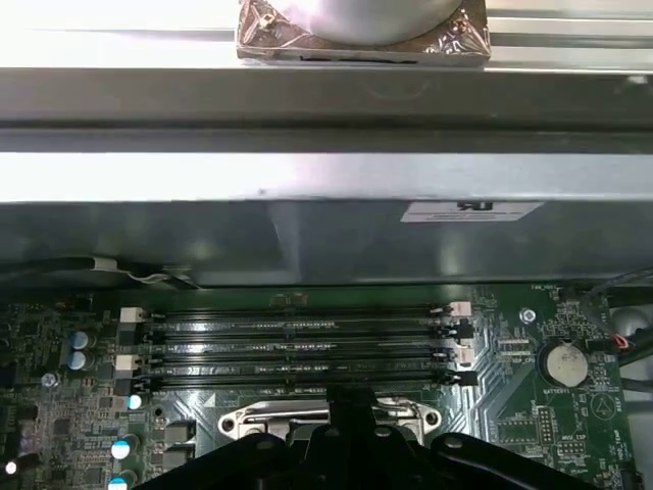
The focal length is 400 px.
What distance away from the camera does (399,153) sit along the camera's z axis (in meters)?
0.055

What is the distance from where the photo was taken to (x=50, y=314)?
194mm

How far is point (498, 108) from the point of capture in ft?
0.182

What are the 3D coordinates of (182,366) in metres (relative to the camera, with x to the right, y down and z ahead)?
(-0.068, 0.055, 0.189)

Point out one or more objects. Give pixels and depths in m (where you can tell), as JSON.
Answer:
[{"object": "case wall", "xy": [306, 240]}, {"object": "coin battery", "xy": [562, 362], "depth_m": 0.192}]

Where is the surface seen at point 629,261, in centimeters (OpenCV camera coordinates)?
(12.6, 0.5, 16.6)

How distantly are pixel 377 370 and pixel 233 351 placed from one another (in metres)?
0.069

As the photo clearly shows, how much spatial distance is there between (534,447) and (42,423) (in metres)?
0.229

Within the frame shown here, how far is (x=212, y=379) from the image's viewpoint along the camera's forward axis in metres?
0.190

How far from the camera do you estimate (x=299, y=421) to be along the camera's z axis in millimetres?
184

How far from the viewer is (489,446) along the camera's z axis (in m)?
0.106

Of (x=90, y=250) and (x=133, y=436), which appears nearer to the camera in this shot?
(x=90, y=250)

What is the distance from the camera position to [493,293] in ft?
0.671

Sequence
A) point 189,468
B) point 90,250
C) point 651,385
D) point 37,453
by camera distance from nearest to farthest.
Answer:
point 189,468 < point 90,250 < point 37,453 < point 651,385

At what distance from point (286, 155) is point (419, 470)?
8.0 cm

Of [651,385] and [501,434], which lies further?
[651,385]

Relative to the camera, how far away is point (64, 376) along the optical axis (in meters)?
0.188
